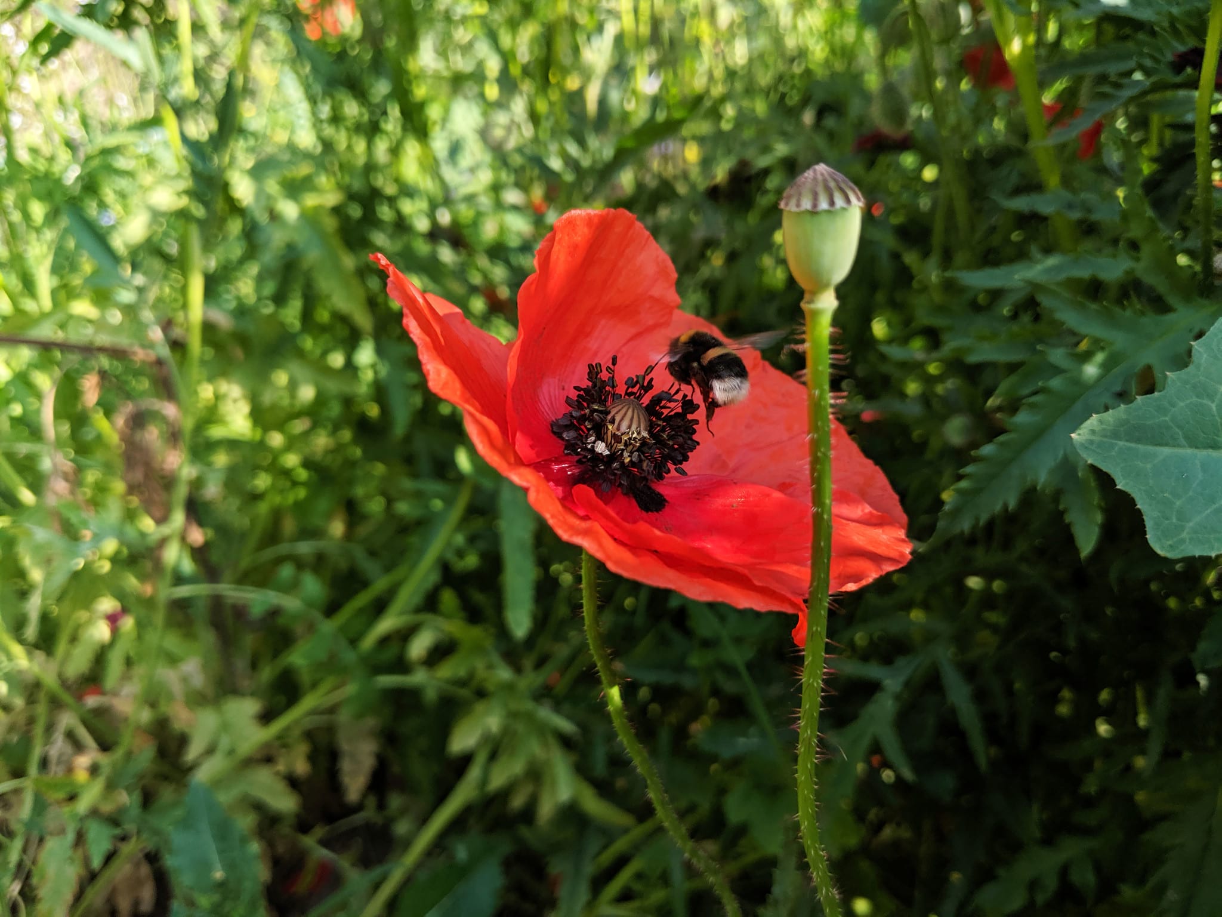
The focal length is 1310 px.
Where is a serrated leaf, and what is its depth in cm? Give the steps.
Position in the image: (1061, 418)
Opposite edges: (934, 533), (1203, 303)
Apparent size = √((1203 − 934)² + (533 − 303)²) = 354 px
Real size ≈ 5.2 cm
Depth = focal length × real size ÷ apparent size = 1310 × 5.2 ÷ 354 = 19.2 cm
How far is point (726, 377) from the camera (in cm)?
17.5
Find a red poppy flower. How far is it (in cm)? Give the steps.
Position in the image: (653, 434)
Opposite edges: (374, 255), (861, 584)
Apparent size = √((861 − 374)² + (584 − 255)²) = 588 px
Real size ≈ 9.0 cm
Depth = focal length × real size ÷ apparent size = 1310 × 9.0 ÷ 588 = 20.1 cm
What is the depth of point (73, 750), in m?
0.254
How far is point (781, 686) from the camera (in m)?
0.262
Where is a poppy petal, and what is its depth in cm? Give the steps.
Position in the image: (582, 316)
Opposite edges: (516, 448), (635, 218)
Apparent size = √((635 − 516)² + (448 − 218)²) = 259 px
Real size ≈ 4.0 cm
Depth = focal length × real size ÷ apparent size = 1310 × 4.0 ÷ 259 = 20.2 cm
